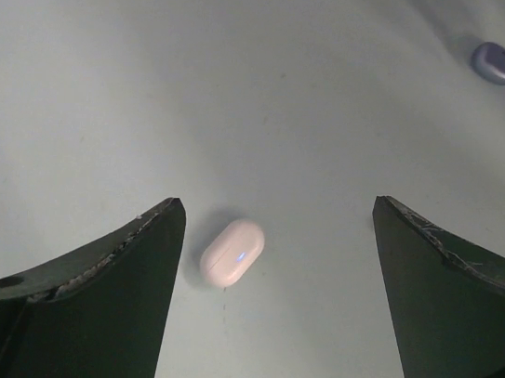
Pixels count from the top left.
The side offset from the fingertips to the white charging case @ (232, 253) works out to 4.4 cm to the left.
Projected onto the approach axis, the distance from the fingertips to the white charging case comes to 8.3 cm.
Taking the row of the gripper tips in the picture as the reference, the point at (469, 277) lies below it.
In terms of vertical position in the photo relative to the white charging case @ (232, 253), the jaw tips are further up.
